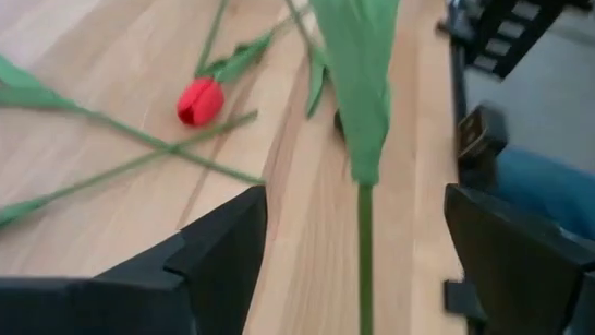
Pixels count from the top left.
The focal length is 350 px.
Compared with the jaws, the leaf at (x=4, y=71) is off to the left.
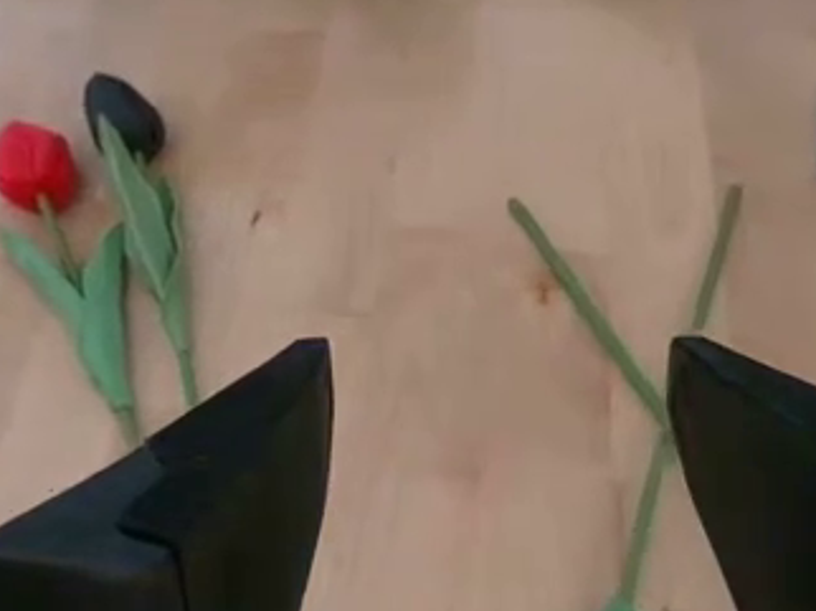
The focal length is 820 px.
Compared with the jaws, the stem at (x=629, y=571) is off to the right.
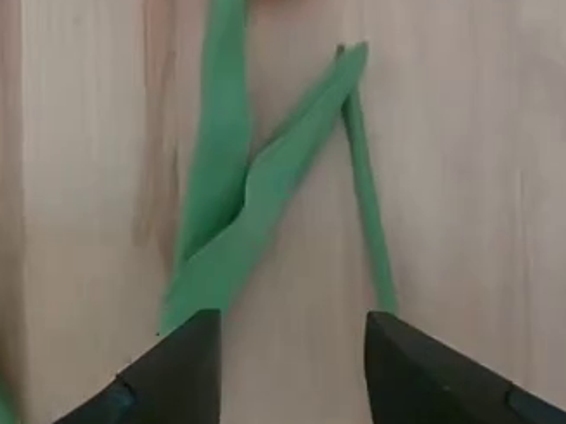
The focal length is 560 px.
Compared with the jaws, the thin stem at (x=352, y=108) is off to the right.
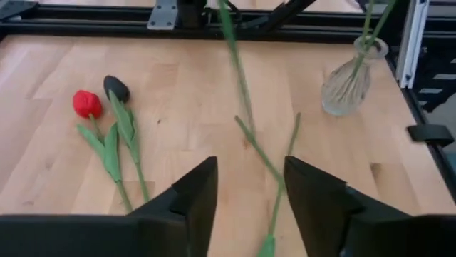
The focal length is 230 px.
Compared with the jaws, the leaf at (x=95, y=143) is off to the left.
